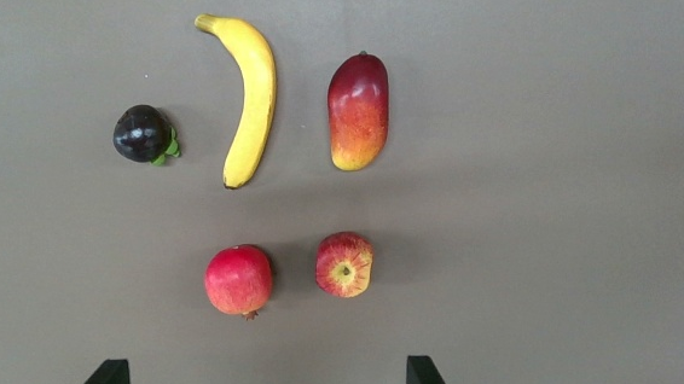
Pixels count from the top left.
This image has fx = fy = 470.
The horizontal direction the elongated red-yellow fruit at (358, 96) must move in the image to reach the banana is left.
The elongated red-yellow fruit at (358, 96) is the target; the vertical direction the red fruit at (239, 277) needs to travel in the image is up.
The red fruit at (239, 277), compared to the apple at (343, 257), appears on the left side in the image.
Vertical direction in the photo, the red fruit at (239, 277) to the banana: up.
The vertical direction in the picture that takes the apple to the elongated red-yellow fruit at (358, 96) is up.
